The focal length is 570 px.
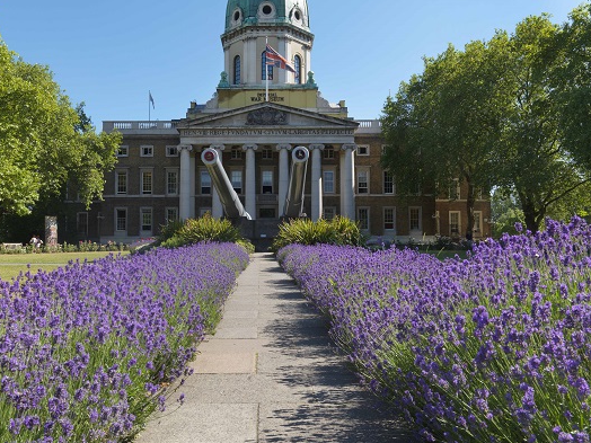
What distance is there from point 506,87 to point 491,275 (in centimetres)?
3517

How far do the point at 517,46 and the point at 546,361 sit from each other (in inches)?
1506

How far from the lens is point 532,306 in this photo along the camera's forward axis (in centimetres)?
341

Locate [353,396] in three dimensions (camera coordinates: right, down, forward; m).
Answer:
(0.52, 1.58, 5.17)

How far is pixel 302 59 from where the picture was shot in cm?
6148

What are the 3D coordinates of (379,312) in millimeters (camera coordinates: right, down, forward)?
(804, 881, 5541)

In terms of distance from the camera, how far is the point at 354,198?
56.5m

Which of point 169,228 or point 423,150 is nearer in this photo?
point 169,228

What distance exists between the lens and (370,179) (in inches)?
2312

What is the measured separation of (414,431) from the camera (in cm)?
404

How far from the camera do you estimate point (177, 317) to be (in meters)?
5.93

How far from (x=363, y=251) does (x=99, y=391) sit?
1175cm

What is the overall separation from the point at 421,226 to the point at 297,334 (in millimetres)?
51171

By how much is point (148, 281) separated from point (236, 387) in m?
2.55

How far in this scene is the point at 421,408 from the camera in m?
4.03

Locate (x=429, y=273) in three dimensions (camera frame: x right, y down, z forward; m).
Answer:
(1.55, 0.60, 6.74)

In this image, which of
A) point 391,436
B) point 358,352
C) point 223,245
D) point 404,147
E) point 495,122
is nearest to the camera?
point 391,436

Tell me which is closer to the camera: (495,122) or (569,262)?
(569,262)

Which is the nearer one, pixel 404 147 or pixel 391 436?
pixel 391 436

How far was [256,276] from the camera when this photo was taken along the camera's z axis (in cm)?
1671

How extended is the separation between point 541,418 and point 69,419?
2146 mm

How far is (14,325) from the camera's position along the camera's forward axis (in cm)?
355

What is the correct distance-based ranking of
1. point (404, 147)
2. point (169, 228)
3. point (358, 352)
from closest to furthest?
point (358, 352) < point (169, 228) < point (404, 147)
